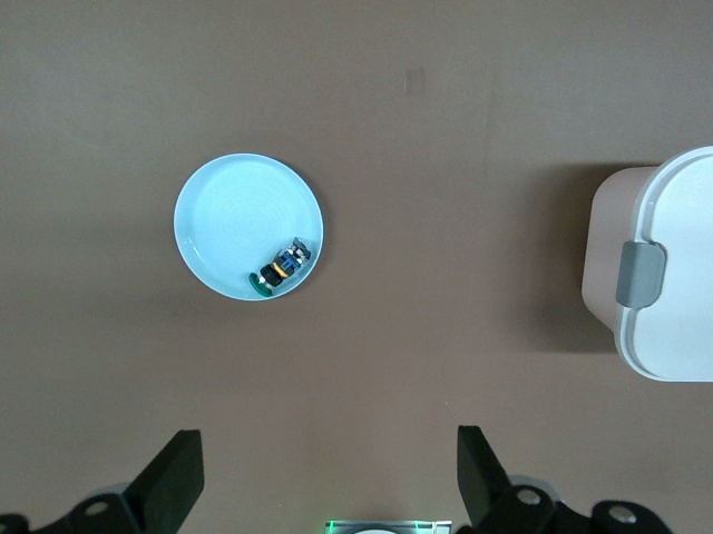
Should the gripper head right in the camera's view if it wants to get sideways closer to the green cap @ (284, 268)?
A) no B) yes
Answer: A) no
Were the green cap @ (284, 268) moved across to the gripper's other side, would it appear left of the gripper in the image?
A) no B) yes
Answer: A) no
Which way should the wrist camera pan, left or right, to push the light blue plate @ (227, 216) out of the image soonest?
A) left B) right
Answer: B) right
